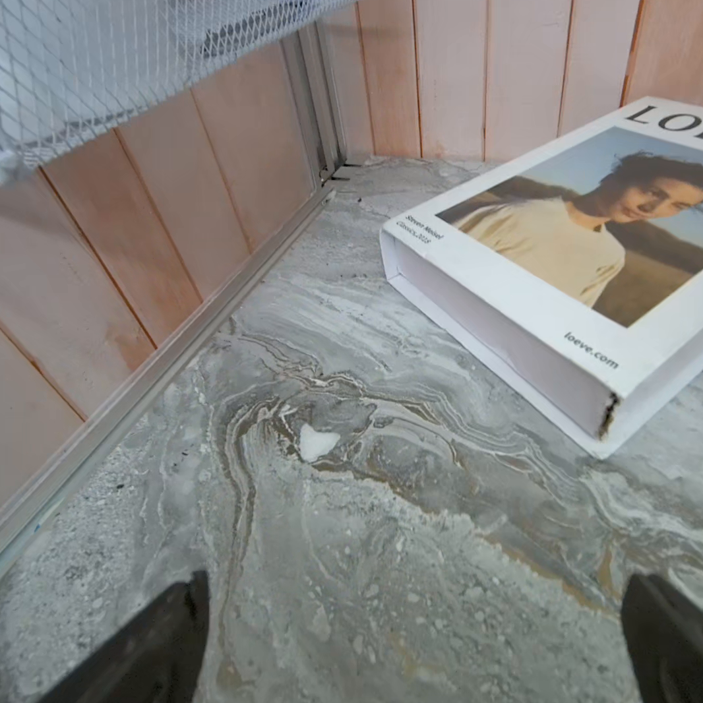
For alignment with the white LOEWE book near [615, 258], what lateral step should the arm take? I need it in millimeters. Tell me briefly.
From here, 101mm to the right.
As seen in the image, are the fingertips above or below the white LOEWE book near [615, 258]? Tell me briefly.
The fingertips appear below the white LOEWE book near [615, 258] in the image.
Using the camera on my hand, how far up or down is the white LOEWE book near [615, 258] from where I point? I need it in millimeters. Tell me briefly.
You need 22mm up.
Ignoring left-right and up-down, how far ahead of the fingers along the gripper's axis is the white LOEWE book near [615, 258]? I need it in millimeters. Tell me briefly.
About 155mm.
